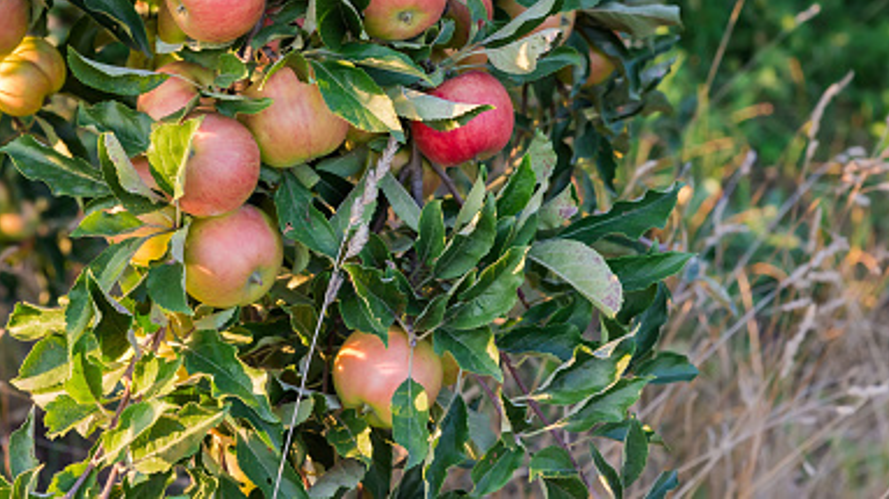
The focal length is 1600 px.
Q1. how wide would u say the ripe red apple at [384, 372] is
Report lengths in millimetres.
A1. 71

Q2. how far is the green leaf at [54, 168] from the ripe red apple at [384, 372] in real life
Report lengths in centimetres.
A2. 26

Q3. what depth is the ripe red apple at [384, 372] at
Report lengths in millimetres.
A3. 1061

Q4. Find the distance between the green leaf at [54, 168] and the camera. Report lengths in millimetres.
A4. 1064

